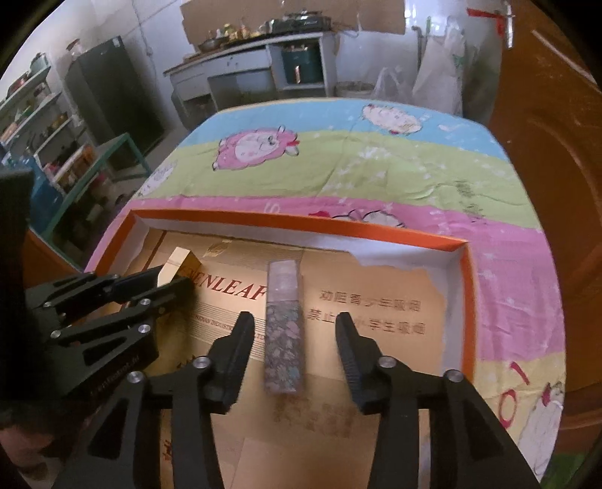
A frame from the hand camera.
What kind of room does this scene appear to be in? It appears to be a kitchen or a home room with a cooking area at the back.
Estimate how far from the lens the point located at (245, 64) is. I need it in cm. 105.8 cm
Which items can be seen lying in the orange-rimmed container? A slim patterned object with a clear cap, a small tan block, and printed brown cardboard.
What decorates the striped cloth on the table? The cloth has pink and white cartoon animal figures on its colored bands.
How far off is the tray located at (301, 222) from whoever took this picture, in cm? 15.1 cm
